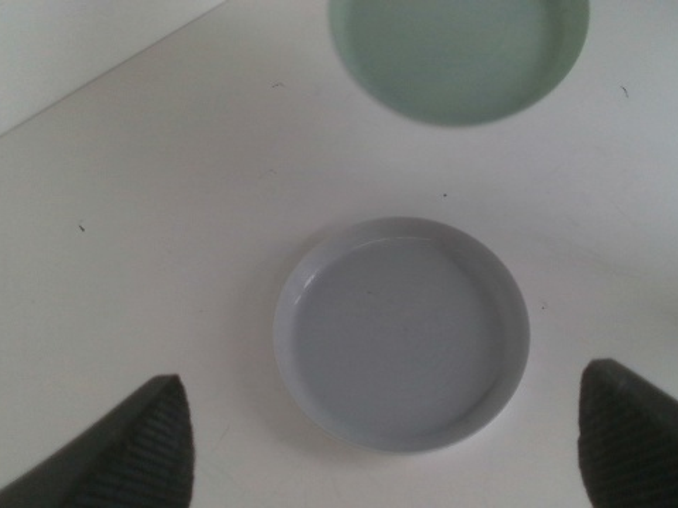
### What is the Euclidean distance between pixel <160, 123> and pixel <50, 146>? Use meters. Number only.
0.104

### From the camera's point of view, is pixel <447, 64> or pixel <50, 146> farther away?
pixel <50, 146>

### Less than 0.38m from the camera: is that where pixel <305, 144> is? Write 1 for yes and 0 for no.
0

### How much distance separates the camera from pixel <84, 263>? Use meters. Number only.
0.545

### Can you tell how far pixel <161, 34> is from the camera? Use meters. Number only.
0.682

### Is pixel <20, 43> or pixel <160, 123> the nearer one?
pixel <20, 43>

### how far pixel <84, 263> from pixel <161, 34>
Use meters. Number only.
0.276

